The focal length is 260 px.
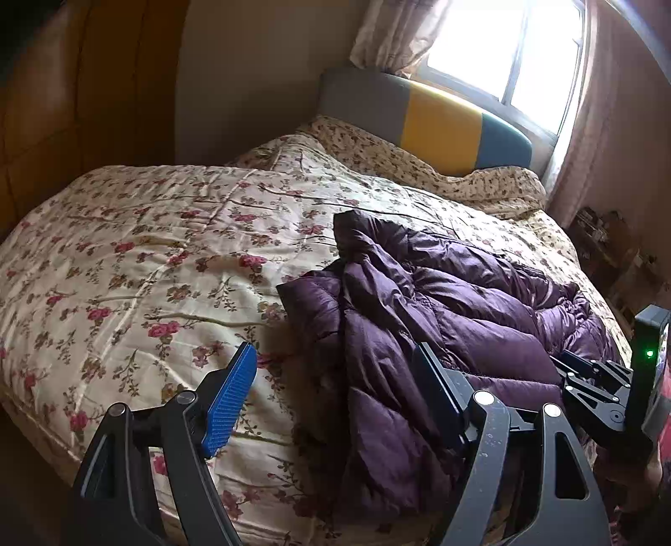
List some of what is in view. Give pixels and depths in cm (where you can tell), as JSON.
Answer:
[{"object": "floral quilt", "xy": [139, 251], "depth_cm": 26.1}, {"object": "bright window", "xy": [511, 45]}, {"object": "headboard", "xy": [436, 125], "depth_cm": 90.1}]

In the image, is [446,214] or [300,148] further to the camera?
[300,148]

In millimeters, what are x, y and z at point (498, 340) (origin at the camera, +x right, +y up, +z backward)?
(126, -44, -168)

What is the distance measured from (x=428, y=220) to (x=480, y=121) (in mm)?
895

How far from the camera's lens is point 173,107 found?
1.060 meters

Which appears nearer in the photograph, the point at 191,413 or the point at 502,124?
the point at 191,413

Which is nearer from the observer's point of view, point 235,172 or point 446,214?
point 235,172

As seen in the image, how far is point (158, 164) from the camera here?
45.82 inches

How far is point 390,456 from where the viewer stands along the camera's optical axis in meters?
0.114

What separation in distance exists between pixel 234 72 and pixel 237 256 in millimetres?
1383

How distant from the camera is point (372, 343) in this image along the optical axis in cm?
16.2

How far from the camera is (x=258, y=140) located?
4.114ft

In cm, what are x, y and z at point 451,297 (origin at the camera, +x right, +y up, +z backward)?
(10.0, -1.3, -20.8)

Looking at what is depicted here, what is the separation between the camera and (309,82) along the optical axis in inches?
40.94

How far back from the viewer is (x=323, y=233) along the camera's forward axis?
0.350 m

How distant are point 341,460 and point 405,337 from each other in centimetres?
9.5

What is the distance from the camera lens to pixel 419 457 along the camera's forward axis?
0.116 m

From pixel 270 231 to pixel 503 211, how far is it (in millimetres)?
1115
